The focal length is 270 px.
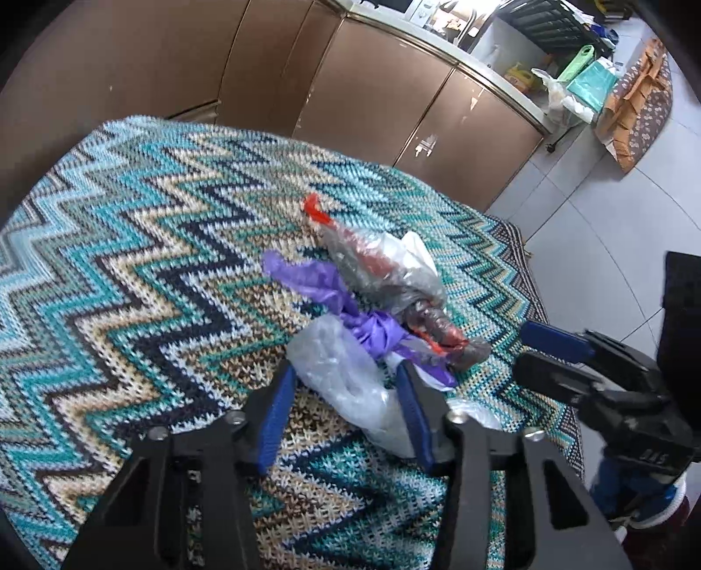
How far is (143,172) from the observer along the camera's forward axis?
155mm

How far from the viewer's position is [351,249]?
0.16m

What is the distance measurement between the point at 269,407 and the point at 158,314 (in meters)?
0.08

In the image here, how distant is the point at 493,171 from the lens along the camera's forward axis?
2.963ft

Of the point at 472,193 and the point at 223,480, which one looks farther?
the point at 472,193

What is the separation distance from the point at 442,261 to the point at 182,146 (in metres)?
0.27

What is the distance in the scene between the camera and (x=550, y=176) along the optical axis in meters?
0.69

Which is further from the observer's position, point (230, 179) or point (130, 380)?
point (230, 179)

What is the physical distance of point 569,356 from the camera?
0.13m

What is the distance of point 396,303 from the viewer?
145 millimetres

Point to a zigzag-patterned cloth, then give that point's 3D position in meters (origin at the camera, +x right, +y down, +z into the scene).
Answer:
(131, 245), at (-0.132, -0.031, 0.124)

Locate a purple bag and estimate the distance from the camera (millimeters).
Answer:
(350, 316), 129 millimeters

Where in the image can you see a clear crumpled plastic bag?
(345, 386)

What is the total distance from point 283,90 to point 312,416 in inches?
34.66

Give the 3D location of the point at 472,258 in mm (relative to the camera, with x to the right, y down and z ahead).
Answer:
(141, -41, 276)

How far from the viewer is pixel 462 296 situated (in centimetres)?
22.7

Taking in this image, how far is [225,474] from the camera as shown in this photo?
52 mm

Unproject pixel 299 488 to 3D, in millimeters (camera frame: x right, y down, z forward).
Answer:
(-21, 86, 96)

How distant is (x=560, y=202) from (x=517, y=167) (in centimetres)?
23.5

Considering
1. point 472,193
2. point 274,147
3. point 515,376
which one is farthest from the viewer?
point 472,193
